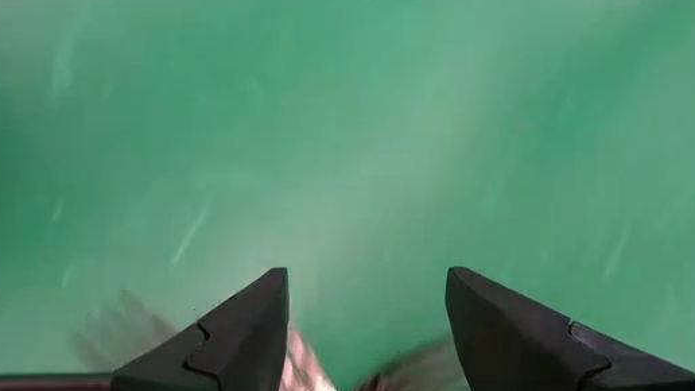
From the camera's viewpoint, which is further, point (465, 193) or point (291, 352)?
point (465, 193)

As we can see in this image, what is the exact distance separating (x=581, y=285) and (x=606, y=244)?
0.076 ft

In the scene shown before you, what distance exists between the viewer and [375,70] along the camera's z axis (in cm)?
21.2

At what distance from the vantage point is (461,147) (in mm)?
201

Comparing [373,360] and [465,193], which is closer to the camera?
[373,360]

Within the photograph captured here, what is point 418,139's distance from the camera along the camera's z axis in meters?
0.200

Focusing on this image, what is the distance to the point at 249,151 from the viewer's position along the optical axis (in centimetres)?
18.9

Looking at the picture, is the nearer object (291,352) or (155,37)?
(291,352)

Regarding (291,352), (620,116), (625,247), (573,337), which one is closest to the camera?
(573,337)

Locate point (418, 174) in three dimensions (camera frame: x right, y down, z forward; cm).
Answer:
(3.1, -0.9, 19.3)

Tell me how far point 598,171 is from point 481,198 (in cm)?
5.9

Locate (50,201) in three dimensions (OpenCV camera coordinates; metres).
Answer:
(-0.121, 0.002, 0.171)

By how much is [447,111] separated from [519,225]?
6.1 centimetres

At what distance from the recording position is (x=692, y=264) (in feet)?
0.625

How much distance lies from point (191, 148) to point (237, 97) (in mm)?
32

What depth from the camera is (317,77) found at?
8.15 inches

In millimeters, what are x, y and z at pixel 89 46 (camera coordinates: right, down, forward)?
(-121, -70, 200)

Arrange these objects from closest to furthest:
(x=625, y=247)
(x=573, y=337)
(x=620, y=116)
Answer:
(x=573, y=337) → (x=625, y=247) → (x=620, y=116)

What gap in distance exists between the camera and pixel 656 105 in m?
0.222

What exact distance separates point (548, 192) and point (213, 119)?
152 mm

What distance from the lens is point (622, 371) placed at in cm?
5.9

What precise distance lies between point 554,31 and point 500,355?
0.207 m

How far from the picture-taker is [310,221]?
0.589ft
